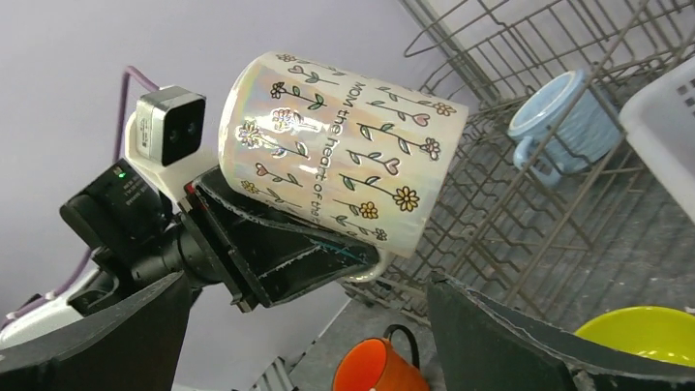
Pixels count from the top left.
My fingers vs the patterned mug at (x=338, y=140): how far apart, left to right?
Answer:
right by 0.014 m
Current distance from fingertips to the orange mug at (x=380, y=389)?
Answer:
0.344 m
how far ahead along the gripper direction is the patterned mug at (x=338, y=140)
Answer:
0.081 m
How far is the lime-green bowl at (x=656, y=333) from the end effector fingertips?
Answer:
0.328 m
